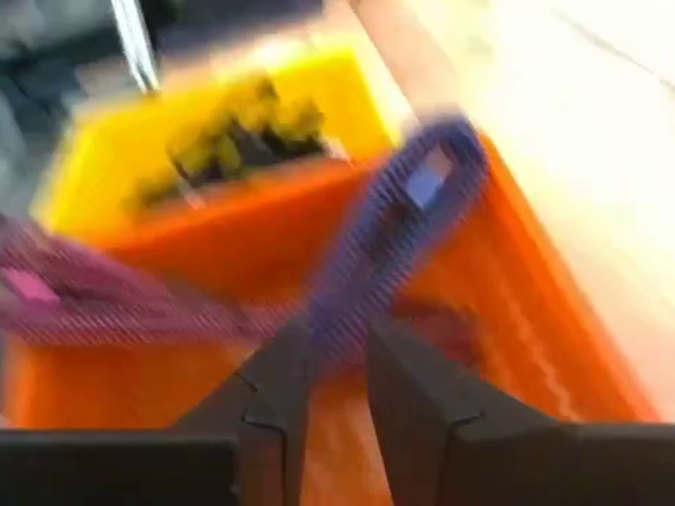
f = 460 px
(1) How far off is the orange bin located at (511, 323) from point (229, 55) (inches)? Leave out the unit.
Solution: 15.1
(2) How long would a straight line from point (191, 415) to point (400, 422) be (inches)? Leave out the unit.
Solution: 1.6
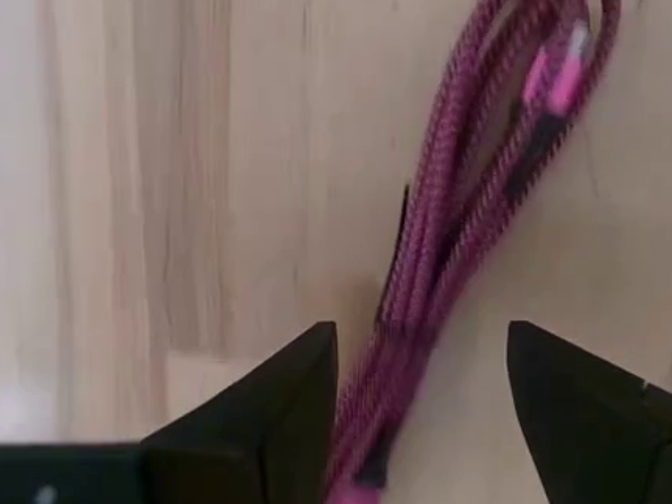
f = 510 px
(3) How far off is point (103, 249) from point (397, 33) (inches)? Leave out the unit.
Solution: 3.8
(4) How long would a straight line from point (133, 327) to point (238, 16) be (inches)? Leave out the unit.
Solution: 3.5
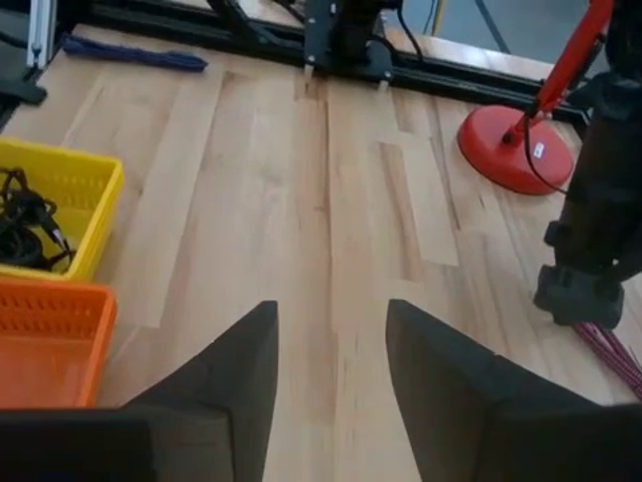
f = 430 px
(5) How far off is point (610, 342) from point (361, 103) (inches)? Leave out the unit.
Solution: 15.5
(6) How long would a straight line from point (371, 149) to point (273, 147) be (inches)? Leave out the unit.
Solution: 4.8
